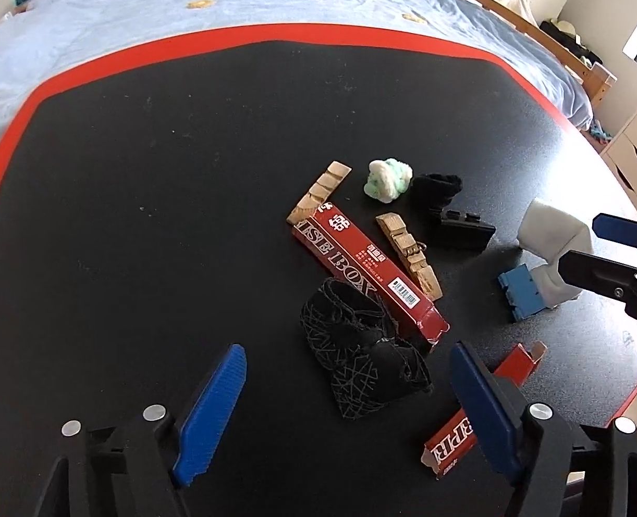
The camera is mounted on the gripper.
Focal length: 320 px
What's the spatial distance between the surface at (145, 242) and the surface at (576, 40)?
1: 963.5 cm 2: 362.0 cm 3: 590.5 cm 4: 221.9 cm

4

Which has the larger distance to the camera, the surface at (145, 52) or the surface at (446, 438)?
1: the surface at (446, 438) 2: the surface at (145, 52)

2

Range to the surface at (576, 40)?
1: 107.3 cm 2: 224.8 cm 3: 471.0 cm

1

